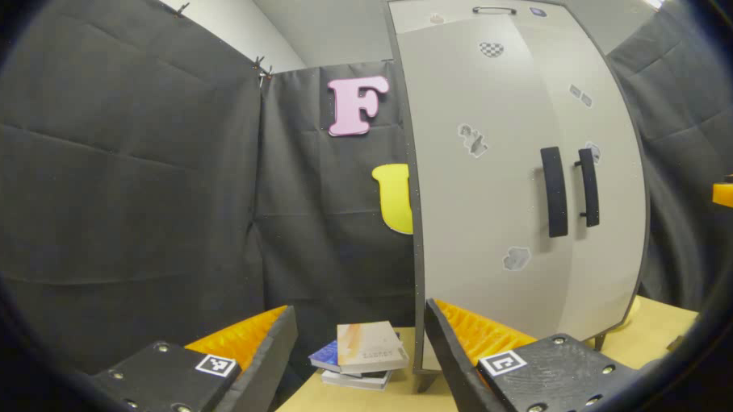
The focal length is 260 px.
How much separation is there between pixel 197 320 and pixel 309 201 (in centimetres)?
73.7

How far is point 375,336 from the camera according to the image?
0.741 metres

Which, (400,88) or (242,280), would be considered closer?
(400,88)

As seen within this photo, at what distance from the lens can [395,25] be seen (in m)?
0.487

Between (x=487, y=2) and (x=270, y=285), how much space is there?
140.9 centimetres

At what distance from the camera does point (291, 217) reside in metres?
1.097

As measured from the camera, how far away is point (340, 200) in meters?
1.115

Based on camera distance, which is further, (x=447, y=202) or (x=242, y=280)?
(x=242, y=280)

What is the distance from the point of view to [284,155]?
1.149 meters

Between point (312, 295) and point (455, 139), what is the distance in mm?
924

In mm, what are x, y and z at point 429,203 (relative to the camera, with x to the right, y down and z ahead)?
(115, -3, 457)

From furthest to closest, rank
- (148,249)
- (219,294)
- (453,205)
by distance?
(219,294), (148,249), (453,205)

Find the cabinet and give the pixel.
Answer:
[522, 182]

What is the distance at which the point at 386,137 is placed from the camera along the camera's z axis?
115.6 centimetres

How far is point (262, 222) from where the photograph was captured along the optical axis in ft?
3.565

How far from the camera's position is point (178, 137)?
696 mm

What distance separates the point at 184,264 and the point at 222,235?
8.75 inches

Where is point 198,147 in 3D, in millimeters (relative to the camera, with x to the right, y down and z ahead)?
(-629, -232, 799)
